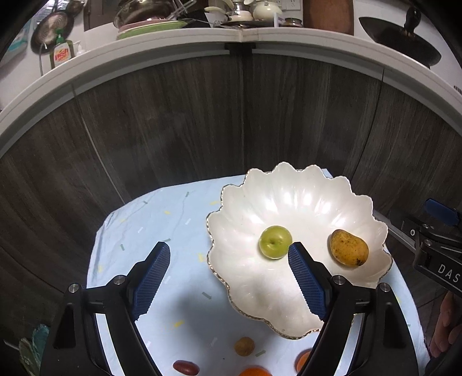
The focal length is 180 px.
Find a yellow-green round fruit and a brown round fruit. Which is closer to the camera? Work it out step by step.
Yellow-green round fruit: pixel (275, 240), depth ≈ 23.6 cm
Brown round fruit: pixel (244, 346), depth ≈ 15.7 cm
Compare the depths: 15.7 < 23.6
Closer: brown round fruit
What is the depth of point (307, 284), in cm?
7.9
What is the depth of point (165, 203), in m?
0.35
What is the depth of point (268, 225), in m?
0.30
